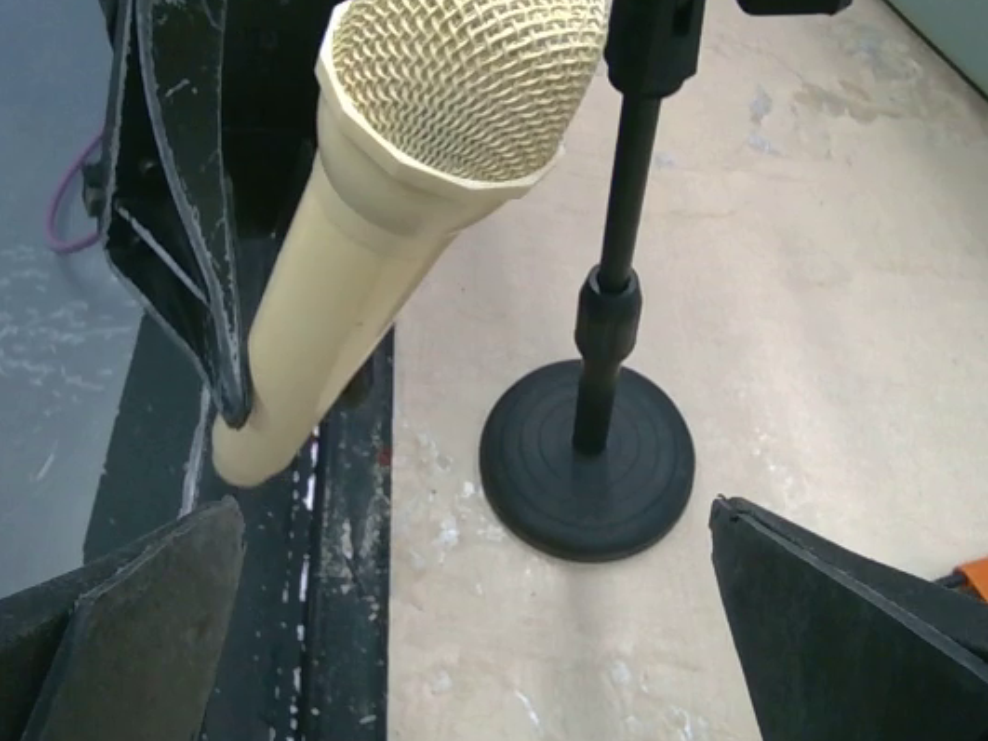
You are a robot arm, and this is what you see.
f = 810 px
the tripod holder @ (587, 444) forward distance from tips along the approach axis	17 centimeters.
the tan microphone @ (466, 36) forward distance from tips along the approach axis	4 centimeters.
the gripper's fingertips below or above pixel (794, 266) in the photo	Below.
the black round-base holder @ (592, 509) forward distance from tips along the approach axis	15 centimeters.
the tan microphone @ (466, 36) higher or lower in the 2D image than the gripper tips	Higher.
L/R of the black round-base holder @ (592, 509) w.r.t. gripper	Right.
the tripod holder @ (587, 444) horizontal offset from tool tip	Right 5 centimeters.
